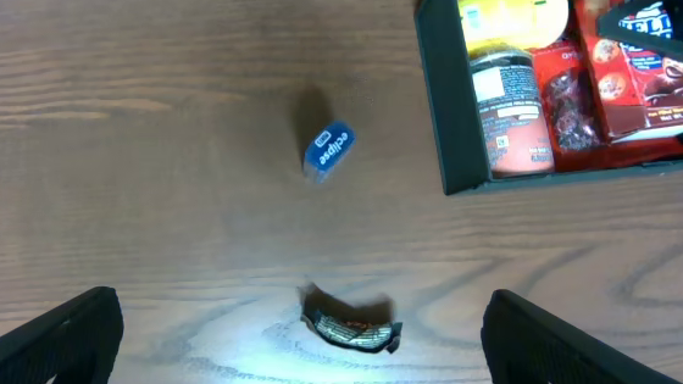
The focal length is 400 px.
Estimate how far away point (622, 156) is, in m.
0.322
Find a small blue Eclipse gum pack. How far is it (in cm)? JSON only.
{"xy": [328, 150], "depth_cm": 28.7}
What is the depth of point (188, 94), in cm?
37.6
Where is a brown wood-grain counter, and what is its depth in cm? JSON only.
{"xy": [88, 133], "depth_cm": 37.0}
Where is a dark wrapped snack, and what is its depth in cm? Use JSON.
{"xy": [353, 328], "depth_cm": 31.2}
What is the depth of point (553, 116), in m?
0.344
